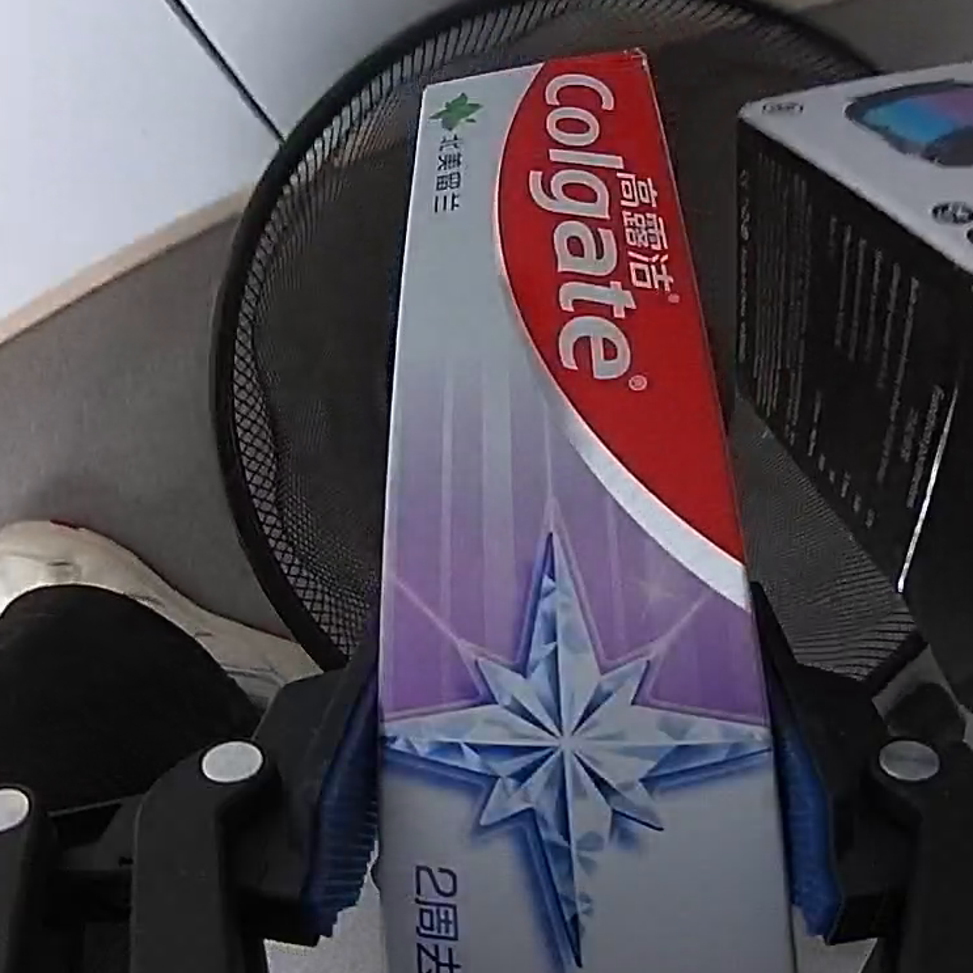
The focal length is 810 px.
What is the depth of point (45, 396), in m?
0.453
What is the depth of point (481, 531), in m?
0.104
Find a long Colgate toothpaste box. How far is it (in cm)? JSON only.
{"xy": [584, 840], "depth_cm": 8.2}
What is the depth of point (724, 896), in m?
0.077
